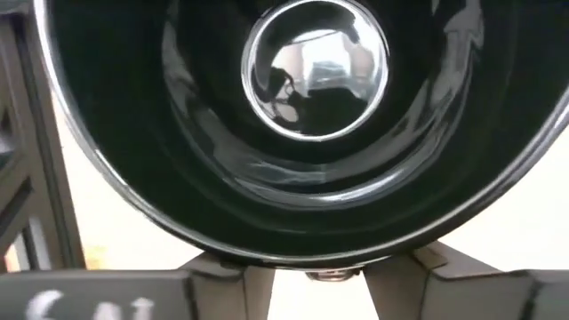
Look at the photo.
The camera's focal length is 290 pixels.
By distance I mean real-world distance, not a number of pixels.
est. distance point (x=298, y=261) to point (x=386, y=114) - 88mm
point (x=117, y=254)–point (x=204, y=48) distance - 132mm
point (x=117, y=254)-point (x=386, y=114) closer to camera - point (x=386, y=114)
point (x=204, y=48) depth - 124mm
